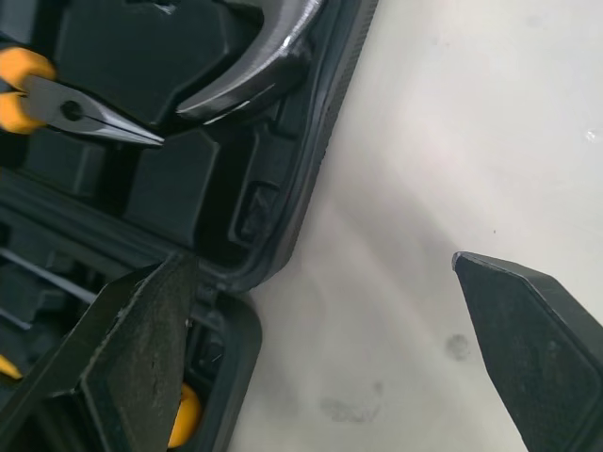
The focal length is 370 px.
What depth does the camera see point (220, 30) at?
=> about 11.5 cm
What's the camera depth reading for point (299, 206)?
=> about 11.4 cm
Need depth of point (262, 185) from the camera.
=> about 13.2 cm
How far back from the lens is point (462, 74)?
=> about 12.4 cm
What depth would a depth sensor at the camera report for point (237, 96)?
=> about 11.9 cm
What's the depth to point (168, 123)?
=> about 12.7 cm
